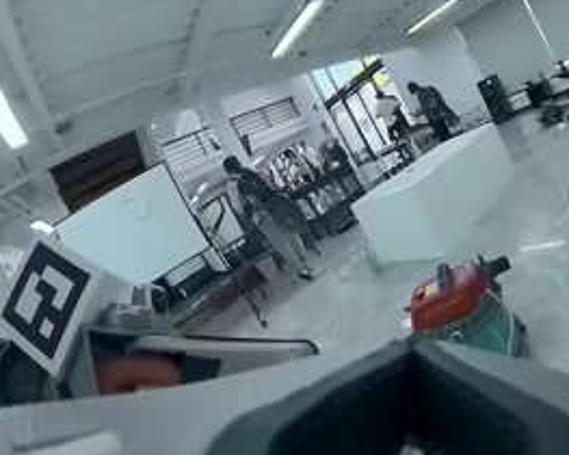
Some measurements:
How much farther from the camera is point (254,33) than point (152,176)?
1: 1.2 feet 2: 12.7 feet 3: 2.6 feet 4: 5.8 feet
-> 3: 2.6 feet
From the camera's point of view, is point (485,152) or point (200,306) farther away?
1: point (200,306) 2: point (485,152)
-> 1: point (200,306)
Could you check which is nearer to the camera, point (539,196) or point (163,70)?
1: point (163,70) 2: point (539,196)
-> 2: point (539,196)
